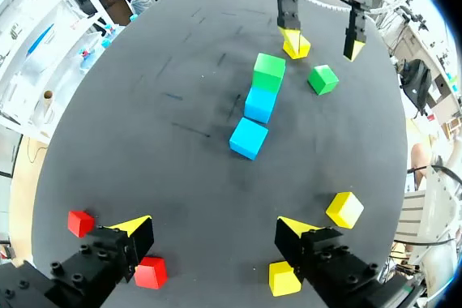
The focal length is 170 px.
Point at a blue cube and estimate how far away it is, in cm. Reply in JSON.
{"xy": [246, 141], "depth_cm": 16.5}
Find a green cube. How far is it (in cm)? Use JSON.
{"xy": [269, 67], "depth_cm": 14.9}
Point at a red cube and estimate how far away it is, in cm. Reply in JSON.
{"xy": [151, 271], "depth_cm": 14.3}
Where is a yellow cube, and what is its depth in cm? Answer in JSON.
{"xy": [345, 209], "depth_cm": 13.5}
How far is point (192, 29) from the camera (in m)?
0.258
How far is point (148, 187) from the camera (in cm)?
19.6
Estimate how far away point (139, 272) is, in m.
0.143
